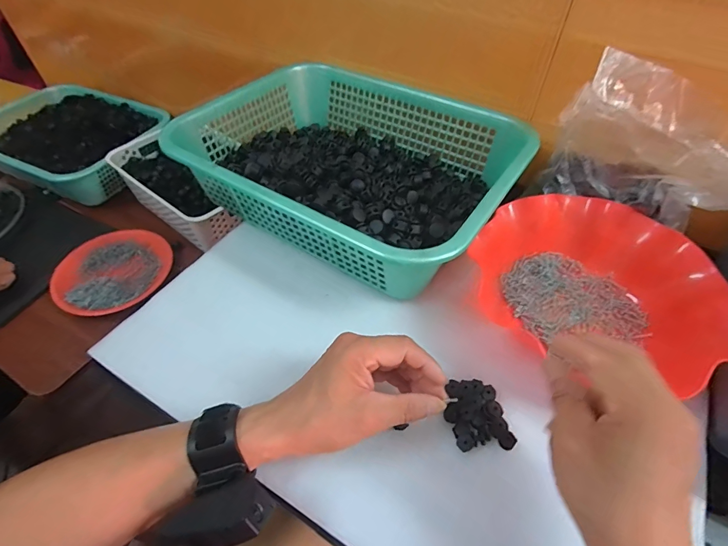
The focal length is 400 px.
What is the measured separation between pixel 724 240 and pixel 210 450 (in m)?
0.568

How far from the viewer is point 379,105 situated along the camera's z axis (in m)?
0.586

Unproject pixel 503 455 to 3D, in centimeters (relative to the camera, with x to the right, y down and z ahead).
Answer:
(11.4, 15.0, 32.6)

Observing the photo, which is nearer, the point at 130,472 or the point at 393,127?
the point at 130,472

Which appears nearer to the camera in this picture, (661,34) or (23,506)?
(23,506)

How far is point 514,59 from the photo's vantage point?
49.6 cm

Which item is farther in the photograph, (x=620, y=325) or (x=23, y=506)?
(x=620, y=325)

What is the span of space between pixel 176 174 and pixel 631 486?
823 mm

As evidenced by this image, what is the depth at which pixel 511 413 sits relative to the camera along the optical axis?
0.343 meters

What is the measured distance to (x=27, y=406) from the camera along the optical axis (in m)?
0.834

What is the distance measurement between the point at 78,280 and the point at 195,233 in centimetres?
22.2

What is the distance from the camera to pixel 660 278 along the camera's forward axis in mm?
402

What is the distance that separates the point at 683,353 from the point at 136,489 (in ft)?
1.553

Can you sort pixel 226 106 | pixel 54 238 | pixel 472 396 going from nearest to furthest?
pixel 472 396 → pixel 226 106 → pixel 54 238

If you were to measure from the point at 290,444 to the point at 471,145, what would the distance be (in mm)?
436

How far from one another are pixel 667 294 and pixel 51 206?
100.8 centimetres

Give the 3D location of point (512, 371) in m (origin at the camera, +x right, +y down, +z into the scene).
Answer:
(0.136, 0.090, 0.364)

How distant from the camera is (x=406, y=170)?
1.745 ft

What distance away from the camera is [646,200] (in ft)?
1.363

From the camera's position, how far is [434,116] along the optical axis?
545mm

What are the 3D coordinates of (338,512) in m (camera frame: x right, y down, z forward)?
(-0.021, 0.191, 0.316)

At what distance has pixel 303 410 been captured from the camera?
284 mm

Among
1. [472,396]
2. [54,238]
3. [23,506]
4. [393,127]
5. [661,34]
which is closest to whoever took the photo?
[23,506]
